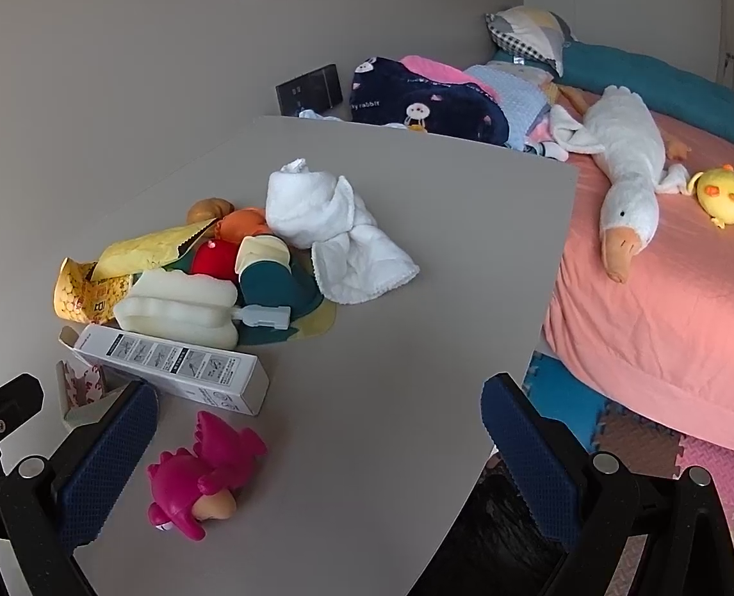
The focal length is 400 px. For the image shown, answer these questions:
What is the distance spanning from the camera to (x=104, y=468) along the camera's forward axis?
0.07 m

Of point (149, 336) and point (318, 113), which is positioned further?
point (318, 113)

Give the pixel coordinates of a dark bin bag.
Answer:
(498, 558)

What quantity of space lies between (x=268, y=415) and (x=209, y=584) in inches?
4.08

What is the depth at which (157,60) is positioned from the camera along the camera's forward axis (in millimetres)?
395

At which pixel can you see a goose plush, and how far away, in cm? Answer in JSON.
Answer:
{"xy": [626, 174], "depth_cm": 74.9}

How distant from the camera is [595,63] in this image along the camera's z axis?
53.43 inches

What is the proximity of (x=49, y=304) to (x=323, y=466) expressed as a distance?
1.025 ft

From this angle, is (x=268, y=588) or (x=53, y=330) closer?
(x=268, y=588)

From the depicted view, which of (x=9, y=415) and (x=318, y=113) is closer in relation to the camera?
(x=9, y=415)

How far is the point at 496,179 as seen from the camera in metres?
0.38

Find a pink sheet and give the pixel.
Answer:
(703, 302)

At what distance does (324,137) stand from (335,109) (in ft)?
0.97

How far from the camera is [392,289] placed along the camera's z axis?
0.913ft

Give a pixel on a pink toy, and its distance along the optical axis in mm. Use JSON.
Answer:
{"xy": [203, 475], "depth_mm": 153}

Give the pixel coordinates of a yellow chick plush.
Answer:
[722, 193]

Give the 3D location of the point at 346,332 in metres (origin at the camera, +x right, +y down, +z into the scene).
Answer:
(-0.013, 0.022, 0.255)

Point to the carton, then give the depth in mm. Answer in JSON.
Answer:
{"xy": [184, 366], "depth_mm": 206}

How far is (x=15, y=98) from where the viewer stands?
0.26m

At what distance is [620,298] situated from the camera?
72.3 cm

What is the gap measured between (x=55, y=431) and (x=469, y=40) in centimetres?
168.3

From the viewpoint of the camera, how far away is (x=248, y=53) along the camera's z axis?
0.52 metres

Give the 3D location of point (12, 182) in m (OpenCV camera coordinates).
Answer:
(-0.397, -0.126, 0.295)
